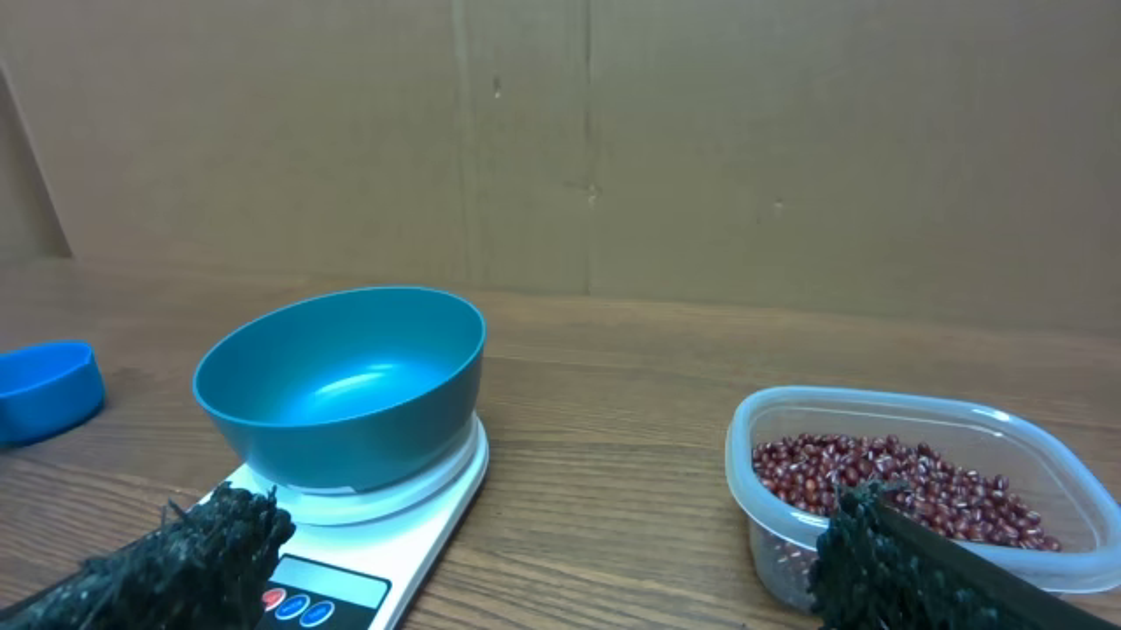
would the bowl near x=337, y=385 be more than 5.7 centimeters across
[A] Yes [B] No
A
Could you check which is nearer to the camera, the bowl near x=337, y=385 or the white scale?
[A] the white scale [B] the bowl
A
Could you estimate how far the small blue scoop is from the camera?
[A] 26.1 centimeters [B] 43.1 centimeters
B
